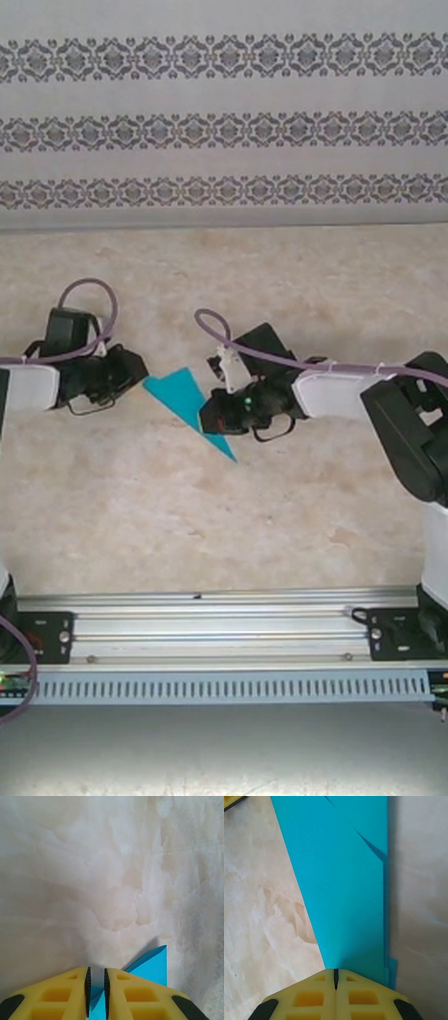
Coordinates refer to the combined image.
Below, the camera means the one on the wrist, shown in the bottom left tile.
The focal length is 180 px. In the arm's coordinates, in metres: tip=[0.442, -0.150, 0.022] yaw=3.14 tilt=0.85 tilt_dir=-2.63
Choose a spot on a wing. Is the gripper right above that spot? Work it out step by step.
Wing: at (155, 967)
Where the gripper would land: (87, 972)
Error right in the image ≈ 0.063 m
Error up in the image ≈ -0.012 m, ignoring height (the point only appears above the landing spot because of the viewpoint)
Image right, in the arm's axes = (cos(yaw), sin(yaw)) = (cos(3.14), sin(3.14)) = (-1.000, 0.002)
Image up, in the arm's axes = (-sin(yaw), cos(yaw)) = (-0.002, -1.000)
Move = error right * image right + error up * image up = 0.063 * (-1.000, 0.002) + (-0.012) * (-0.002, -1.000) = (-0.063, 0.012) m
Goal = tip + move = (0.442, -0.150) + (-0.063, 0.012) = (0.379, -0.138) m
Distance to move = sqrt((-0.063)^2 + 0.012^2) = 0.064 m
Lined up (within 0.02 m)? 0.064 >= 0.02, so no
